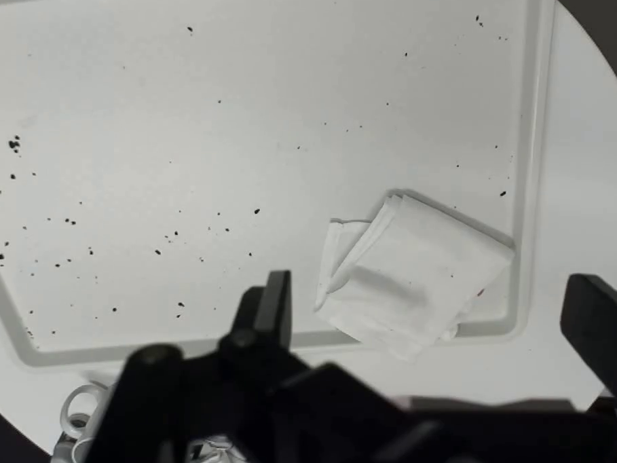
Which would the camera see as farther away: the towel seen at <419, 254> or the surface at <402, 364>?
The surface at <402, 364>
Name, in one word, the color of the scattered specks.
Black
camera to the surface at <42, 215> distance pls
23 inches
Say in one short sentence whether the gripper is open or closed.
The gripper is open.
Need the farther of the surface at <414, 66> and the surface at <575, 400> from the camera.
The surface at <575, 400>
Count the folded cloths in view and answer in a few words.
One folded cloth
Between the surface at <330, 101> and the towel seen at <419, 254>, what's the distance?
8 inches
